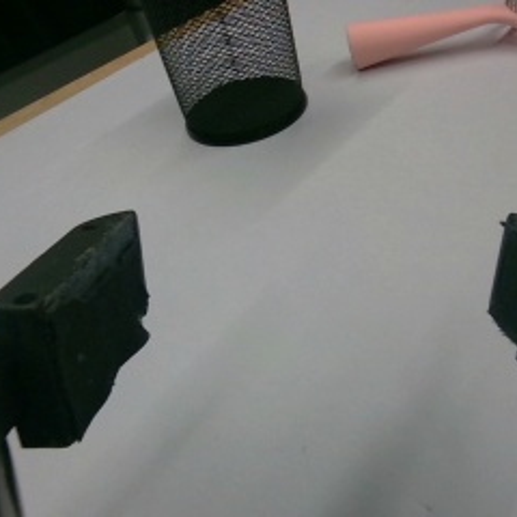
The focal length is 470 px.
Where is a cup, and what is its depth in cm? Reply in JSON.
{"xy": [222, 37], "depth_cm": 25.9}
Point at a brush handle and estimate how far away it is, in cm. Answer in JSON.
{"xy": [384, 37], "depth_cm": 31.0}
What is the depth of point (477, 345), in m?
0.158
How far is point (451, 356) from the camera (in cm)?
15.7
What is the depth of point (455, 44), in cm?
33.5
